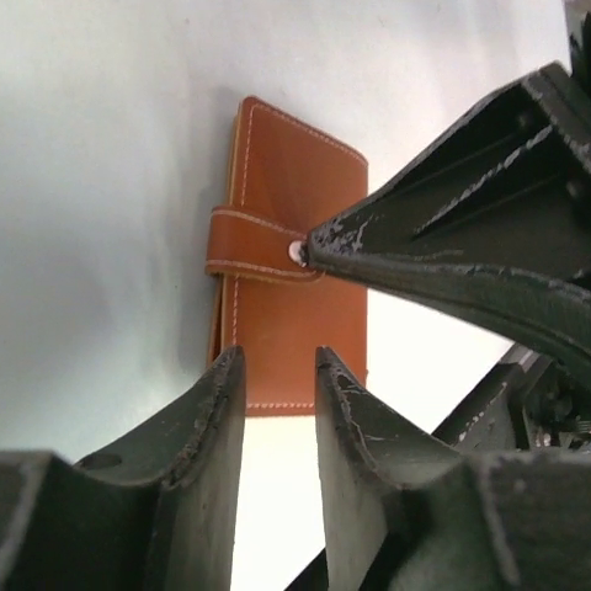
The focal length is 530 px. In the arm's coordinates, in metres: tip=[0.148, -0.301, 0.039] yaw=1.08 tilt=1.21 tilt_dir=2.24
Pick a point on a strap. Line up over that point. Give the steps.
Strap: pixel (250, 240)
Going straight down, the gripper lands at: (202, 363)
Gap right in the picture ≈ 0.003 m
Gap up in the picture ≈ 0.038 m
Picture right, in the arm's axes = (cos(yaw), sin(yaw)) = (cos(1.08), sin(1.08)) = (0.471, 0.882)
Picture up, in the arm's axes = (-sin(yaw), cos(yaw)) = (-0.882, 0.471)
Move = gap right × picture right + gap up × picture up = 0.003 × (0.471, 0.882) + 0.038 × (-0.882, 0.471) = (-0.032, 0.021) m
Goal = tip + move = (0.148, -0.301) + (-0.032, 0.021) = (0.116, -0.280) m
Distance to move = √((-0.032)² + 0.021²) = 0.038 m
Lined up before the move (within 0.02 m)? 0.038 ≥ 0.02, so no
